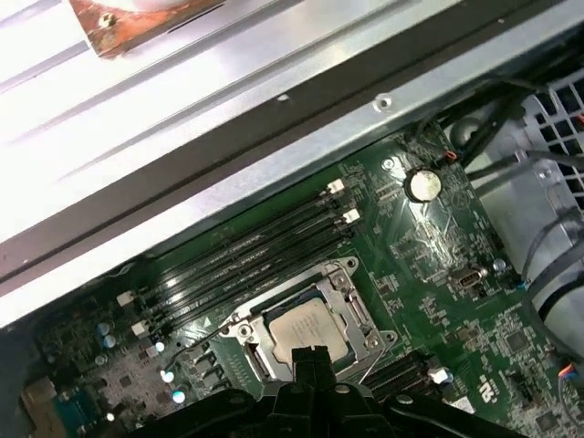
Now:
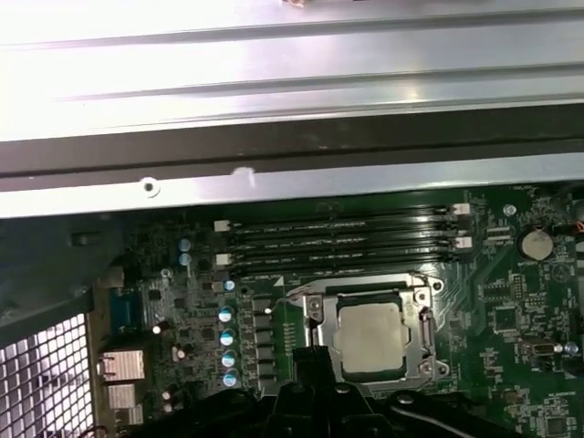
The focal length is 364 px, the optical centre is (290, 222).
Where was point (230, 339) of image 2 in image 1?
[182, 395]
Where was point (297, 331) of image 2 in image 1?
[242, 360]
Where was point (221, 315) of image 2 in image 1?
[165, 376]
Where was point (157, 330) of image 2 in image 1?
[111, 417]
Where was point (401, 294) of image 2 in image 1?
[320, 286]
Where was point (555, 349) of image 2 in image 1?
[479, 274]
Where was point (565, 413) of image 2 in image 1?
[520, 326]
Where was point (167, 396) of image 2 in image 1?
out of view
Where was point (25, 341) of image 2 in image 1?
out of view
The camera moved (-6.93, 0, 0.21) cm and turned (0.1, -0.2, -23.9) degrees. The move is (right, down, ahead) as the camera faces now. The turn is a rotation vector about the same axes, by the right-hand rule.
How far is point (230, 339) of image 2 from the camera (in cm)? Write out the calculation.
Match in image 1: (182, 395)
Lens distortion: small
Without the rotation = (182, 395) rotated by (-0.1, 0.2, 23.9) degrees = (122, 337)
Parallax in x = 122 − 230 = -108 px
Pixels from centre = 122 − 290 = -168 px
Depth = (focal length × move right − pixels from centre × move ahead) / parallax = (364 × (-6.93) − (-168) × 0.21) / (-108) = (-2522.52 − (-35.28)) / (-108) = -2487.24 / (-108) = 23.0 cm
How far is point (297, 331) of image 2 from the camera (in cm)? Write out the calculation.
Match in image 1: (242, 360)
Lens distortion: small
Without the rotation = (242, 360) rotated by (-0.1, 0.2, 23.9) degrees = (191, 330)
Parallax in x = 191 − 297 = -106 px
Pixels from centre = 191 − 290 = -99 px
Depth = (focal length × move right − pixels from centre × move ahead) / parallax = (364 × (-6.93) − (-99) × 0.21) / (-106) = (-2522.52 − (-20.79)) / (-106) = -2501.73 / (-106) = 23.6 cm
